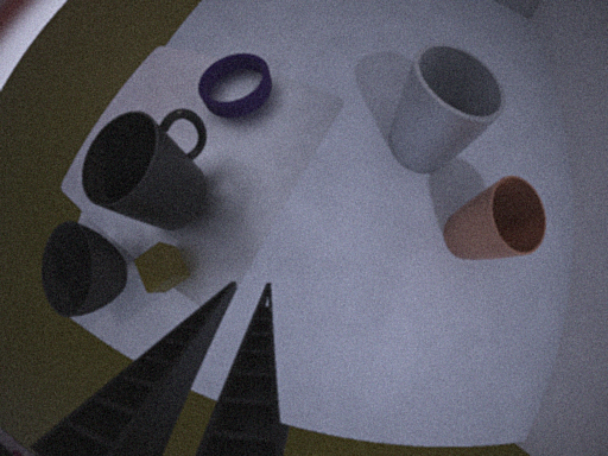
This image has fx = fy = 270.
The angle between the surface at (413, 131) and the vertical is 2 deg.
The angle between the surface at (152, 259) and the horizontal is 0 deg.
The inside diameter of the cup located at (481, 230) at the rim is 0.06 meters.
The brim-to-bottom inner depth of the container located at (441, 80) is 0.11 meters.
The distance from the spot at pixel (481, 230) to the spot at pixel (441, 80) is 0.15 meters.
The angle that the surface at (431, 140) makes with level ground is 88 deg.
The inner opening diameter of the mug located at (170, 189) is 0.08 meters.
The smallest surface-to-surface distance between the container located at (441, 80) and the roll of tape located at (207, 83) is 0.15 meters.
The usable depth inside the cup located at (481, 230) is 0.10 meters.
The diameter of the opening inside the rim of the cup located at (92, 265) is 0.09 meters.
